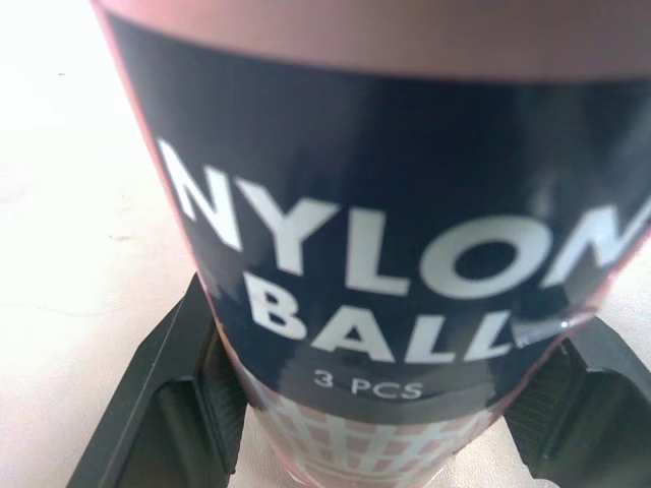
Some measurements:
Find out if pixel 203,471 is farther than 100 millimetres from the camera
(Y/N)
N
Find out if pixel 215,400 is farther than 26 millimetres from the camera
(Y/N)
Y
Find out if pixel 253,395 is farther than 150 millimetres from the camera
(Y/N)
N
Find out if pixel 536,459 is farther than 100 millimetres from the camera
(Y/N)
N
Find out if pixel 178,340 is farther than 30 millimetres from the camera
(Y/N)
Y
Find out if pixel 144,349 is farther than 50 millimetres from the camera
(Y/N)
Y
